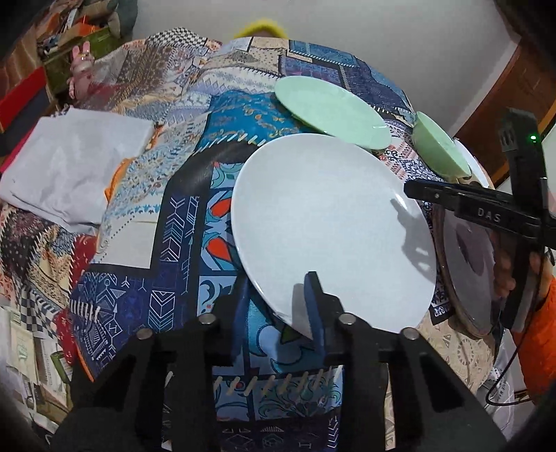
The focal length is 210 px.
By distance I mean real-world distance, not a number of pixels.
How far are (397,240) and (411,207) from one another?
0.049 m

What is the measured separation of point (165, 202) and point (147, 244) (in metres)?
0.037

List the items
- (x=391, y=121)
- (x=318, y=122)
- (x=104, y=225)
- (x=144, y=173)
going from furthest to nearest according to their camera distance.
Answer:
(x=391, y=121) > (x=318, y=122) > (x=144, y=173) > (x=104, y=225)

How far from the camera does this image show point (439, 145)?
230mm

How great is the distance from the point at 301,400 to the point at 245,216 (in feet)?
0.406

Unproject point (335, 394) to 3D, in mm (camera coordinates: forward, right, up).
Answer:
(103, 37, -110)

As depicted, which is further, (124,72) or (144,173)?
(124,72)

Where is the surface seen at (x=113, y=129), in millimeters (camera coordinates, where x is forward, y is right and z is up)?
(311, -341, 199)

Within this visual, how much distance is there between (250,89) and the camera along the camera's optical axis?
15.38 inches

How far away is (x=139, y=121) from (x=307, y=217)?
417 mm

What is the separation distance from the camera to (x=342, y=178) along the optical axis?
0.191 meters

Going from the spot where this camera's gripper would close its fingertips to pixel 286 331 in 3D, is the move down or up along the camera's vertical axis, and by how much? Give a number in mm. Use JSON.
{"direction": "down", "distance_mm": 30}

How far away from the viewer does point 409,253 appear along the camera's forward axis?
0.168m

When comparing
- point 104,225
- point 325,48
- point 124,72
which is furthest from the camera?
point 325,48

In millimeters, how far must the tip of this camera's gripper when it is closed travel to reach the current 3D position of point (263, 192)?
63

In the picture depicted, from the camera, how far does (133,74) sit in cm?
46.7

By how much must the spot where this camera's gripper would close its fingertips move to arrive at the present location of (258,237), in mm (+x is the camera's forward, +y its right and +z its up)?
(5, -12, 27)

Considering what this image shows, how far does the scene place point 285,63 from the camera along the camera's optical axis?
511 mm

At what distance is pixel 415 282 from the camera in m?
0.153

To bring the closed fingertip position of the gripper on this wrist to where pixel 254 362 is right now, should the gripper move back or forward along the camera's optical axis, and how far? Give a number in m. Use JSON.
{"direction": "back", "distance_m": 0.026}

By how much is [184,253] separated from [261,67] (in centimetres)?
49.7

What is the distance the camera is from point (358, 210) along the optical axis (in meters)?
0.182

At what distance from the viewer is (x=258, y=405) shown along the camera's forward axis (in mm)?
91

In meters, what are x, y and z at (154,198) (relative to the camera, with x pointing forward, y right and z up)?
(0.150, -0.099, 0.021)

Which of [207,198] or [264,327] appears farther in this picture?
[207,198]

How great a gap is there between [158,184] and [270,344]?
15.4 cm
